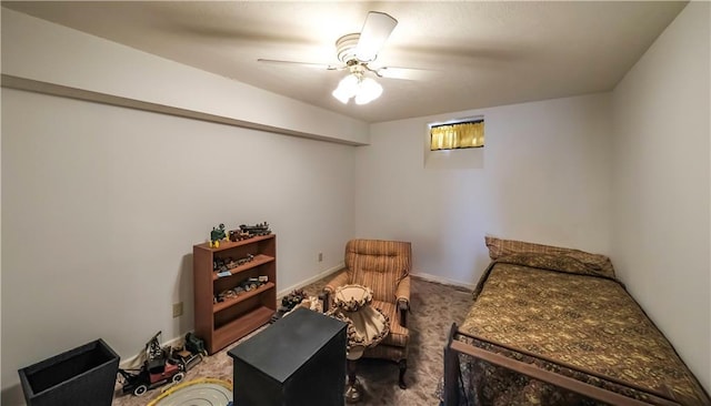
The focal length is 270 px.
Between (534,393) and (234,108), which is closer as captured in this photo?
(534,393)

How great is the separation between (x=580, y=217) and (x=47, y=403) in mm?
4476

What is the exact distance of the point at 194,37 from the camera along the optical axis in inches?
68.4

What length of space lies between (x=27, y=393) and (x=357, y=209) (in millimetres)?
3797

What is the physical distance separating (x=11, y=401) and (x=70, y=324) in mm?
457

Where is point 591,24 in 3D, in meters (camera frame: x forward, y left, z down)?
(1.58, -1.40, -1.05)

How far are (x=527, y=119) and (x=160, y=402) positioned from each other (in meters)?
4.29

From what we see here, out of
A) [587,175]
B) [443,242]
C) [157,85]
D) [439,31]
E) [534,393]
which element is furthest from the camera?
[443,242]

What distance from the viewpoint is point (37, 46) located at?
1.53 meters

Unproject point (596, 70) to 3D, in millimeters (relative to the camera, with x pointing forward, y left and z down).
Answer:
(2223, -1998, -1103)

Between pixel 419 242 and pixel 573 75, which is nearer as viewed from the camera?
pixel 573 75

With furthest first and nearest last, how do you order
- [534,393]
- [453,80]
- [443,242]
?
[443,242] → [453,80] → [534,393]

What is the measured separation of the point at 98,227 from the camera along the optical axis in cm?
193

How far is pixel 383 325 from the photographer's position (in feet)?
6.09

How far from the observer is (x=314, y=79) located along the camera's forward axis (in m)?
2.41

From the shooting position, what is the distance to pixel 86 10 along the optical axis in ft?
4.79

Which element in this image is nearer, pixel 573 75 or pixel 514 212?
pixel 573 75

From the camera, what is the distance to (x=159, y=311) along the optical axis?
227cm

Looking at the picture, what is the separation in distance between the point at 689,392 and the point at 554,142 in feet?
8.32

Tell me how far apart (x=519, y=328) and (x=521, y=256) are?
144 cm

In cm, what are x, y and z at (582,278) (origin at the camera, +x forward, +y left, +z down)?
(253, -214, 72)

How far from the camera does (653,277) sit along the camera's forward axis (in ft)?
5.97

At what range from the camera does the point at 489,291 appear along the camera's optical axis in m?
2.29
